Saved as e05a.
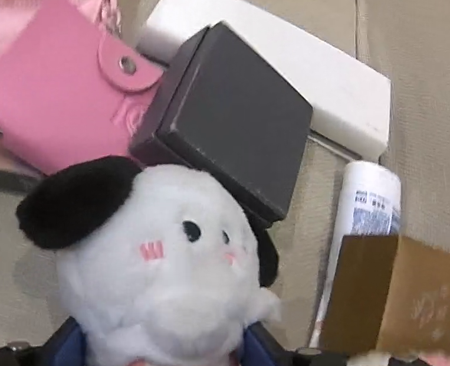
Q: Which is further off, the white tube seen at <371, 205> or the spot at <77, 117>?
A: the white tube seen at <371, 205>
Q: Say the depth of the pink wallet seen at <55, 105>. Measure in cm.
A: about 17 centimeters
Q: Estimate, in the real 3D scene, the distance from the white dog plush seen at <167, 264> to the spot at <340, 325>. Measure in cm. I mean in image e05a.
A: about 12 centimeters
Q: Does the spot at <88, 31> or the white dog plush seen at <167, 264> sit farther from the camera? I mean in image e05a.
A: the spot at <88, 31>
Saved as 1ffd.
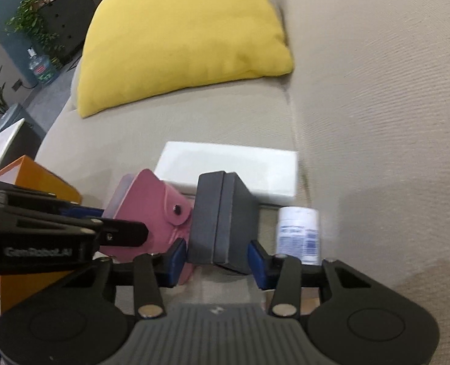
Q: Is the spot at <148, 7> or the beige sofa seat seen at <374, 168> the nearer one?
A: the beige sofa seat seen at <374, 168>
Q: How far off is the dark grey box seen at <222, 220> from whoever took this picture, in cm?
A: about 14 centimeters
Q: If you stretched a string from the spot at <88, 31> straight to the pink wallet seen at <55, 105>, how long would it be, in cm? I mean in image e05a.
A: about 4 centimeters
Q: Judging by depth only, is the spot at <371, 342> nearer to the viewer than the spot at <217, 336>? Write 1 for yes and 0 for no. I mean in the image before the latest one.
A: 0
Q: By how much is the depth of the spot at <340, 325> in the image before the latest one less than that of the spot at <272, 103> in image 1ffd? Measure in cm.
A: 11 centimeters
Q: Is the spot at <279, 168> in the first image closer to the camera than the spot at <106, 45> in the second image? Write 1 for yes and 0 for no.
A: 1
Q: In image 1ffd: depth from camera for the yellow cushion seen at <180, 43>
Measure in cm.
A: about 31 centimeters
